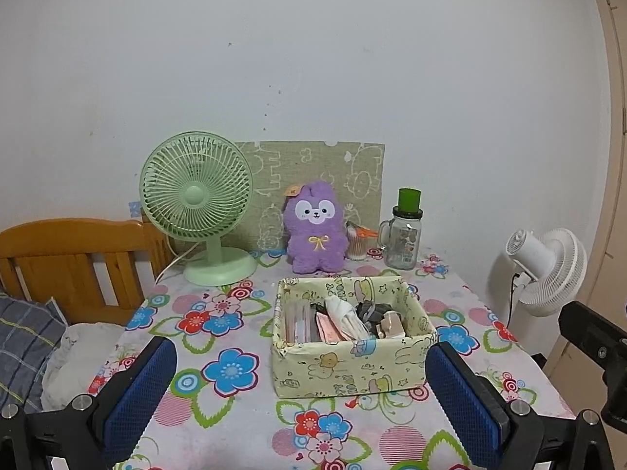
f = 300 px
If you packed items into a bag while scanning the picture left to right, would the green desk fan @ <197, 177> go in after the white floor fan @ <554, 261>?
No.
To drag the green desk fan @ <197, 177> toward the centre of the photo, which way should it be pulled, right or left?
Right.
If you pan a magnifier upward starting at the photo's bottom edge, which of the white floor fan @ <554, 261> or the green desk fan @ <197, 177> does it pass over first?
The white floor fan.
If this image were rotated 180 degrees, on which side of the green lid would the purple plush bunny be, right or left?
Right.
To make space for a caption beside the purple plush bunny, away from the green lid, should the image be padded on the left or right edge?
Left.
